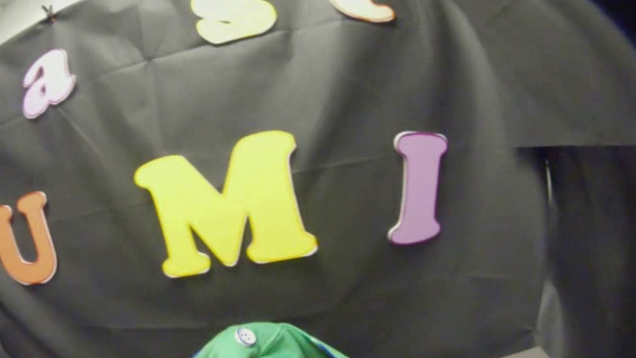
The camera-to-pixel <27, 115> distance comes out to 0.584 meters.
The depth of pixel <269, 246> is 0.657 meters.
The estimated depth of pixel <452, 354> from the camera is 0.682 meters.
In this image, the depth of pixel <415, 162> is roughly 0.690 meters.
